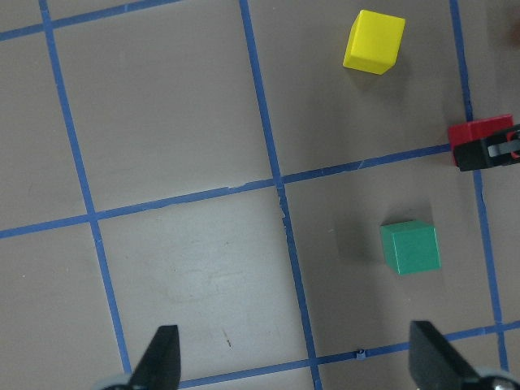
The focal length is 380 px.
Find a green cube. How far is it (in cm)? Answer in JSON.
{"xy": [410, 248], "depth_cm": 42.3}
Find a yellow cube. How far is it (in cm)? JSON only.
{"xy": [376, 32], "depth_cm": 39.8}
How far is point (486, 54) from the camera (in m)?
0.45
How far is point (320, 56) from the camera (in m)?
0.45
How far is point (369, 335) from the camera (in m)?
0.48
